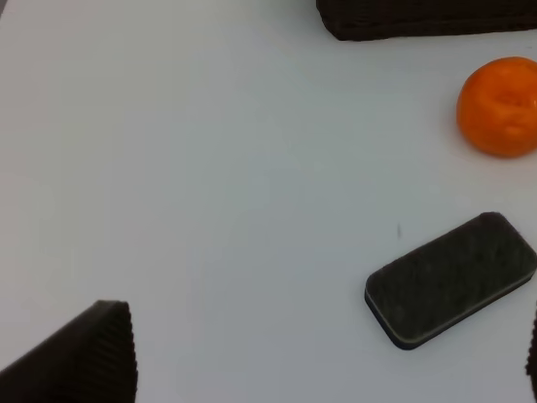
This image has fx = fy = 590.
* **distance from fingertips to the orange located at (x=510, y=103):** 0.34 m
